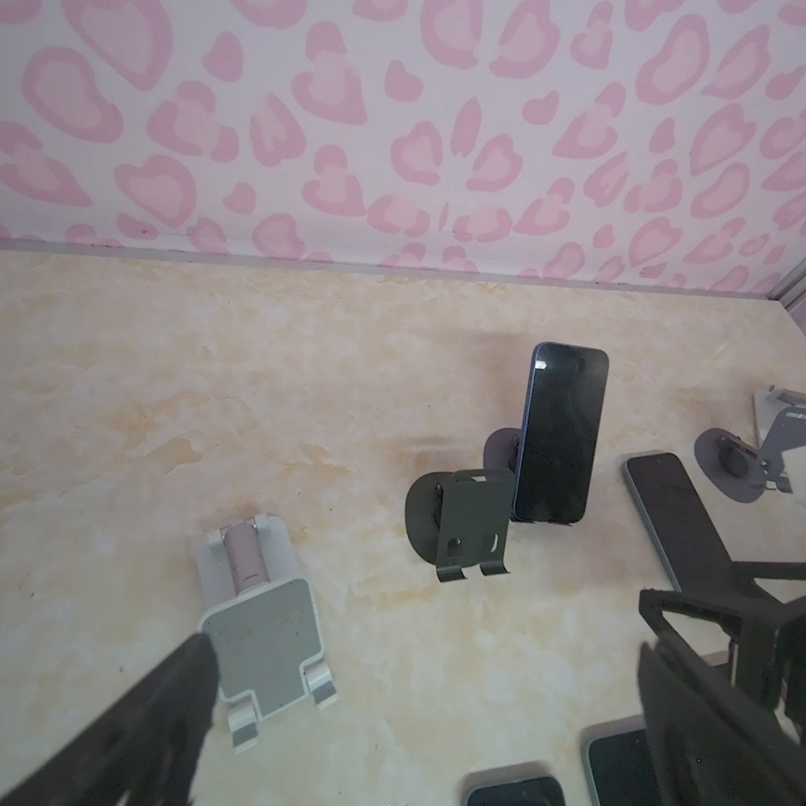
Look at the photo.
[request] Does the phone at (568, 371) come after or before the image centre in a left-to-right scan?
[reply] after
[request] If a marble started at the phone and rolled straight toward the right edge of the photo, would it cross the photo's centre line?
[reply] no
